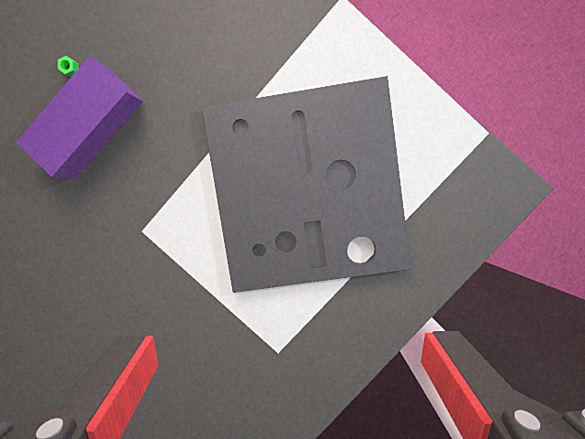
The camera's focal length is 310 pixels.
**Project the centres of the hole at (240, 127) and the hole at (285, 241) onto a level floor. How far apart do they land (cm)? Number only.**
13

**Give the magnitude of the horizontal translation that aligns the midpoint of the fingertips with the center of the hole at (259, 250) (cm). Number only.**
5

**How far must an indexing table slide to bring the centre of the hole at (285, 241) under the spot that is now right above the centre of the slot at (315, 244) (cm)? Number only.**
3

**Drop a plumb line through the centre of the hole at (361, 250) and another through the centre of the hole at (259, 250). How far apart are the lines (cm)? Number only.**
11

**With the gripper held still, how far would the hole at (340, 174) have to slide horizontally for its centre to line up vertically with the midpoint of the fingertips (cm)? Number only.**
8

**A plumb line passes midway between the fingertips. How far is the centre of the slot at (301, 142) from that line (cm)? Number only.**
10

